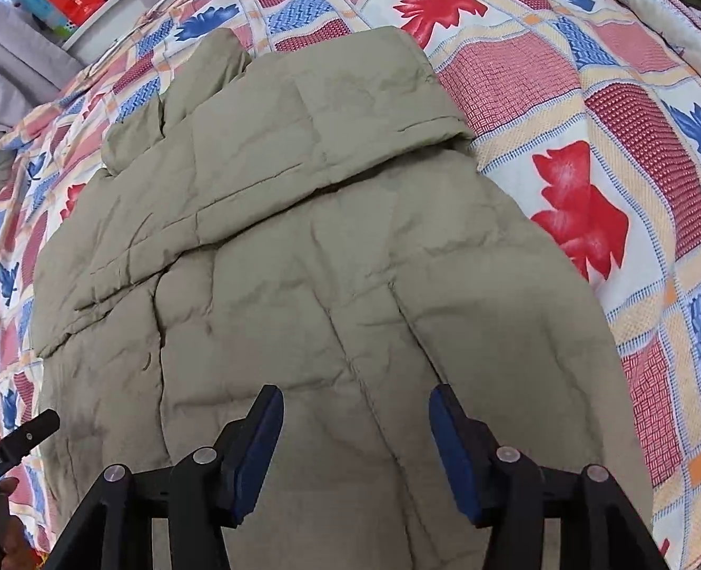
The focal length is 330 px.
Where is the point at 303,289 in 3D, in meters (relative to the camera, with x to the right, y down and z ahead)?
(-0.027, 0.002, 0.185)

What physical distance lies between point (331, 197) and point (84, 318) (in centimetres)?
28.4

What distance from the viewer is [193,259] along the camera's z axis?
0.744 feet

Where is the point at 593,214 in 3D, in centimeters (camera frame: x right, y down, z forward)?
(15.0, -4.8, 15.7)

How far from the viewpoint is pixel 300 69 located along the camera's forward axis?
9.09 inches

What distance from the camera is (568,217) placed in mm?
163

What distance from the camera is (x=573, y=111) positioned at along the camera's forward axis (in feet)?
0.55

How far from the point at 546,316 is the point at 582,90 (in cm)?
20.2

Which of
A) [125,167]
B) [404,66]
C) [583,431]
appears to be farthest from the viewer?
[125,167]

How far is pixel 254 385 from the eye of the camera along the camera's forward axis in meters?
0.17

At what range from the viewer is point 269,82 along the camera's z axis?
237 millimetres

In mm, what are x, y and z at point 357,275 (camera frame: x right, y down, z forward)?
(4, -5, 177)

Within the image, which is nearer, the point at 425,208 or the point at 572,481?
the point at 572,481

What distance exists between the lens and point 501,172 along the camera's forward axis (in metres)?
0.19

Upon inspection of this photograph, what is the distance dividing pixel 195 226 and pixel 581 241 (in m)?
0.26

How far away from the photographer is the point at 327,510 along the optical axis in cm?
13.1

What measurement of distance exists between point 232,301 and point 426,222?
12.8 cm

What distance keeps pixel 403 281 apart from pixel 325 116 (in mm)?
131

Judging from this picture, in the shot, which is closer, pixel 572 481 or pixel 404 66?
pixel 572 481

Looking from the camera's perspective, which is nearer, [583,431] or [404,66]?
[583,431]

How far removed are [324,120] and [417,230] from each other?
10.6cm

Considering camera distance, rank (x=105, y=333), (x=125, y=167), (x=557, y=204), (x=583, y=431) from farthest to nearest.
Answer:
(x=125, y=167) > (x=105, y=333) > (x=557, y=204) > (x=583, y=431)

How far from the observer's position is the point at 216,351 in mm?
189
